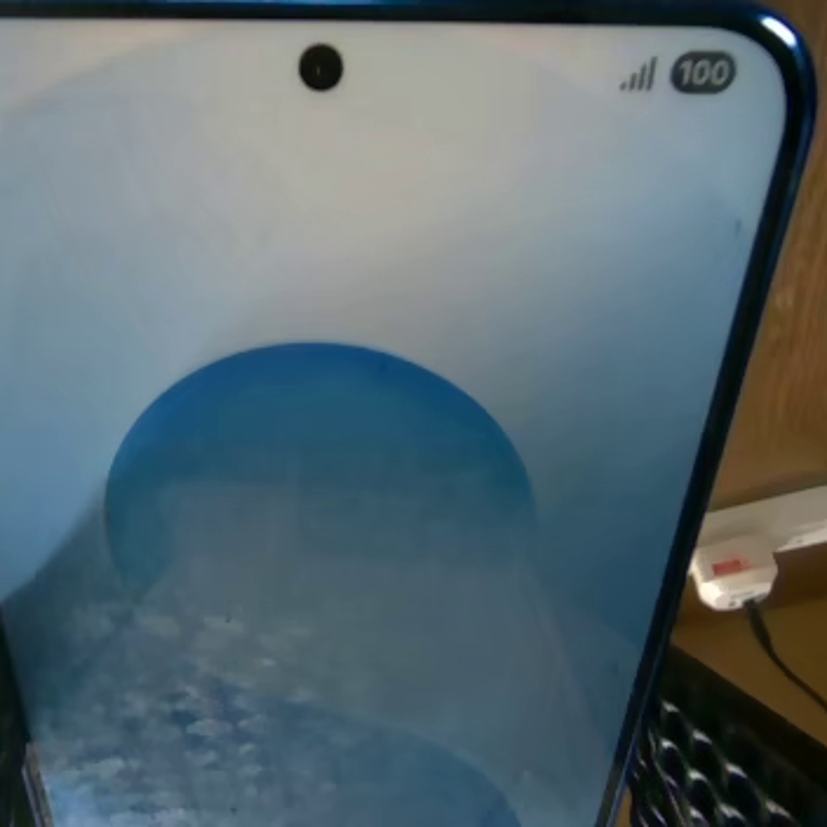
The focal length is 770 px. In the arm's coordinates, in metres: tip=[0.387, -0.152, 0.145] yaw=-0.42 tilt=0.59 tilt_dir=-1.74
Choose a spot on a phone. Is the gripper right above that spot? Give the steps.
Phone: at (332, 243)
Going straight down, the gripper lands at: (329, 675)
Gap right in the image ≈ 0.004 m
Gap up in the image ≈ 0.050 m
Image right, in the arm's axes = (cos(yaw), sin(yaw)) = (cos(-0.42), sin(-0.42)) = (0.913, -0.408)
Image up, in the arm's axes = (-sin(yaw), cos(yaw)) = (0.408, 0.913)
Move = gap right × image right + gap up × image up = 0.004 × (0.913, -0.408) + 0.050 × (0.408, 0.913) = (0.024, 0.044) m
Goal = tip + move = (0.387, -0.152) + (0.024, 0.044) = (0.411, -0.108) m
Distance to move = √(0.024² + 0.044²) = 0.050 m
Lined up (within 0.02 m)? 0.050 ≥ 0.02, so no
